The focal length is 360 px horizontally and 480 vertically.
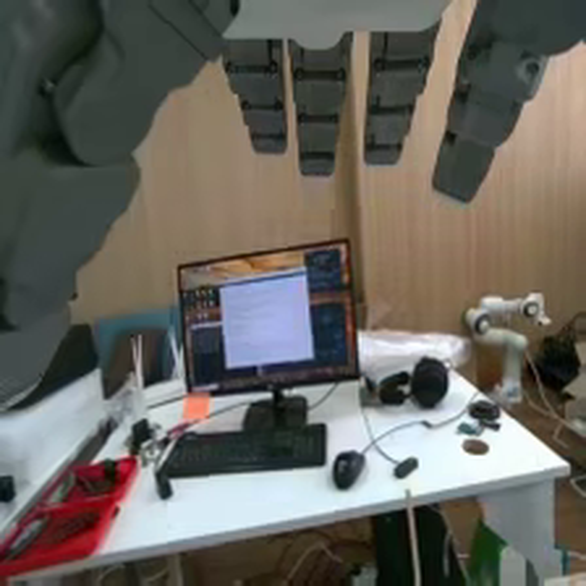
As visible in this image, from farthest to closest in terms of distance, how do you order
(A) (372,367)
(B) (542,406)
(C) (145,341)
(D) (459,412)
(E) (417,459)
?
(B) (542,406), (C) (145,341), (A) (372,367), (D) (459,412), (E) (417,459)

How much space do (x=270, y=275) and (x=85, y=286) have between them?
2174mm

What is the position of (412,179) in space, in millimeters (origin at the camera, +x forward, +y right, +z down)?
(2482, 799, -588)

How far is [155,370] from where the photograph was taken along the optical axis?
7.295ft

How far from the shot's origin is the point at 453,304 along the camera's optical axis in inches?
101.62

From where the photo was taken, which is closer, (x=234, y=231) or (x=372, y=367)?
(x=372, y=367)

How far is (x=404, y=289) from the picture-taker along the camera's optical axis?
2.527 metres

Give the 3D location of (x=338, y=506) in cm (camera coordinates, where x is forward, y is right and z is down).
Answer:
(74.2, 8.7, 33.6)

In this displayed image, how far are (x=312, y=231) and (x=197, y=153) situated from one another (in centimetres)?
94.4

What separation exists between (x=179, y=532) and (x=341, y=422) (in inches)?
19.04

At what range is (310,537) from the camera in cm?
177.4

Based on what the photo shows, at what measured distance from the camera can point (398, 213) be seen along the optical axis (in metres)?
2.487

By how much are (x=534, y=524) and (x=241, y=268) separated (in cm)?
86.7

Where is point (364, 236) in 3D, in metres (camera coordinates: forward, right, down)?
(2.475, 0.470, -0.285)

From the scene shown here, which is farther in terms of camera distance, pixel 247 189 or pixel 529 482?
pixel 247 189

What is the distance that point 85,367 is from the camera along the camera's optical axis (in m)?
1.217

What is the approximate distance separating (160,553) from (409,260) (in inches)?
85.27

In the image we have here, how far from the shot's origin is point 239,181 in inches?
103.71

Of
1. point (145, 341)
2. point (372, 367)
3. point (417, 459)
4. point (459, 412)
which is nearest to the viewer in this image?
point (417, 459)

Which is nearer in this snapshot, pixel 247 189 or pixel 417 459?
pixel 417 459

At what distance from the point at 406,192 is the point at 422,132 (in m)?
0.331

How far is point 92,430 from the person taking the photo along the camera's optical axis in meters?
1.228

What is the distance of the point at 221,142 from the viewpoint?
2.605m
